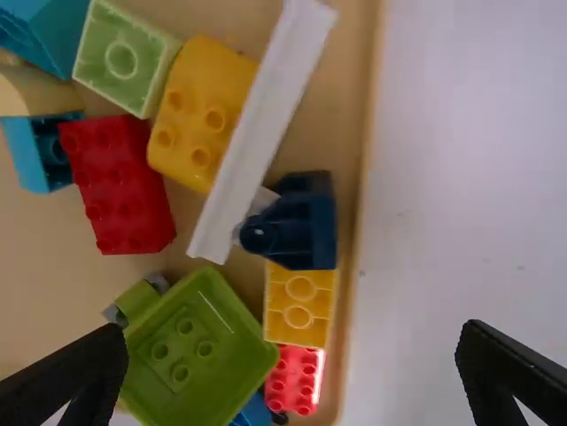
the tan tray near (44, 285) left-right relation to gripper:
left
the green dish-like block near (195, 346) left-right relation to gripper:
left
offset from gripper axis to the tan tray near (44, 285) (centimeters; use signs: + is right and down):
-15.5, 6.1
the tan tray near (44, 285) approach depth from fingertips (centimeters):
10.4
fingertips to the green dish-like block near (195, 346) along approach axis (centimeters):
5.3
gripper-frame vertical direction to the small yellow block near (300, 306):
down
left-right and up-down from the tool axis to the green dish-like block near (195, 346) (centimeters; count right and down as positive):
-4.7, 5.8
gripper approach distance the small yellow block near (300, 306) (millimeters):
55
